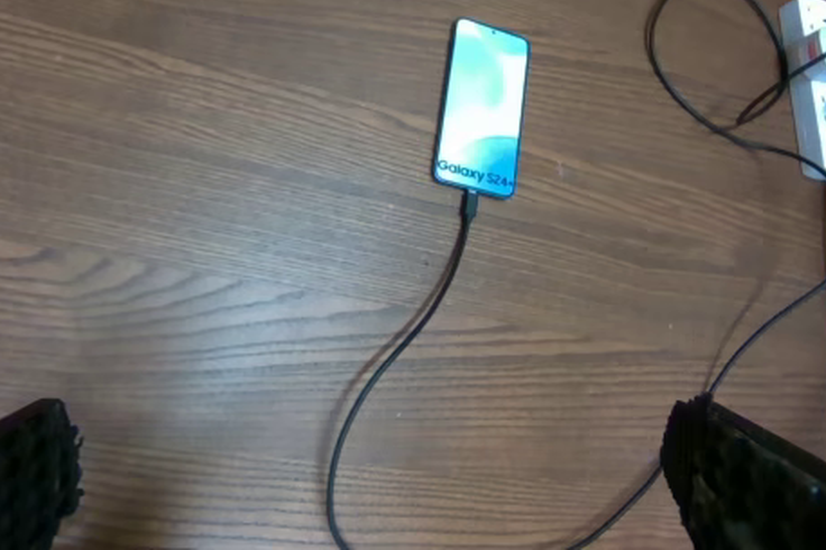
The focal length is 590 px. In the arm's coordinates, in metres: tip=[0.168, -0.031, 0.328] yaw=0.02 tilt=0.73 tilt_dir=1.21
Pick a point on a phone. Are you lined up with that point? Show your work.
Phone: pixel (477, 146)
Spot straight below the gripper: (206, 370)
Offset right in the image ≈ 0.213 m
Offset up in the image ≈ 0.186 m
Image right, in the arm's axes = (cos(yaw), sin(yaw)) = (cos(0.02), sin(0.02)) = (1.000, 0.020)
Image up, in the arm's axes = (-sin(yaw), cos(yaw)) = (-0.020, 1.000)
Move = offset right × image right + offset up × image up = 0.213 × (1.000, 0.020) + 0.186 × (-0.020, 1.000) = (0.209, 0.190) m
Goal = tip + move = (0.168, -0.031) + (0.209, 0.190) = (0.377, 0.159) m
Length of the move = √(0.209² + 0.190²) = 0.282 m
Lined up (within 0.02 m)? 0.282 ≥ 0.02, so no
